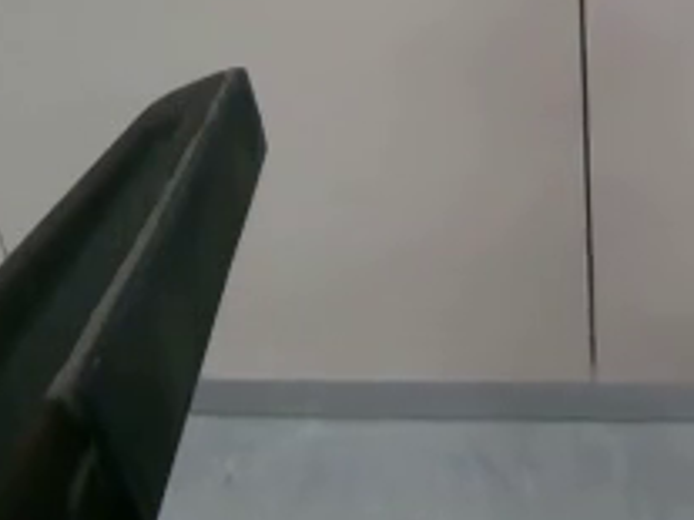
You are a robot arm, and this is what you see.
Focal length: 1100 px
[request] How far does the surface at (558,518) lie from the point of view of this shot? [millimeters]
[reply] Roughly 835 millimeters from the viewpoint.
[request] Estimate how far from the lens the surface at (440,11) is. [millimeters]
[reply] That's 600 millimeters.
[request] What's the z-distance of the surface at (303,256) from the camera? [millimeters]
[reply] Maybe 748 millimeters.
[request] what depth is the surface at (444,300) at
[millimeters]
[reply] Estimated at 756 millimeters.
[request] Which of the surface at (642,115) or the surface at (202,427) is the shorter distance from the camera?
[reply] The surface at (642,115) is nearer.
